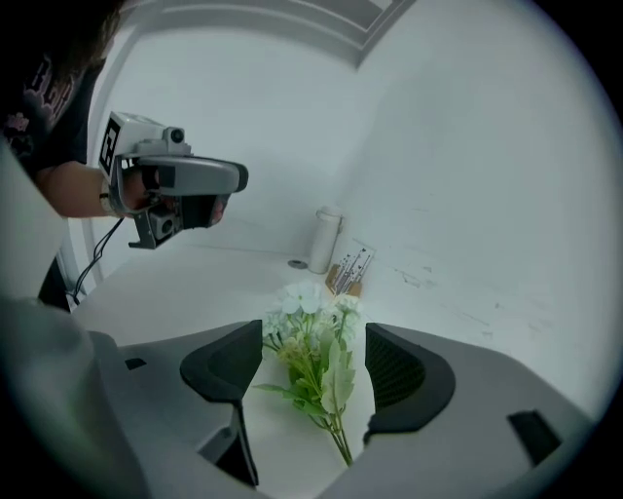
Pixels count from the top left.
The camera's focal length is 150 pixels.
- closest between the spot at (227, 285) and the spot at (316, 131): spot at (227, 285)
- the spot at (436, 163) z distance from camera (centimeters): 18.3
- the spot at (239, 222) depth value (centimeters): 45.1
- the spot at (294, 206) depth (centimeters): 48.4
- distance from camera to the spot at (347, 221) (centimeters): 40.9
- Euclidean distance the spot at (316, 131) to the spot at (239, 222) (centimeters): 39.7
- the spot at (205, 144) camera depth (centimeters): 32.8
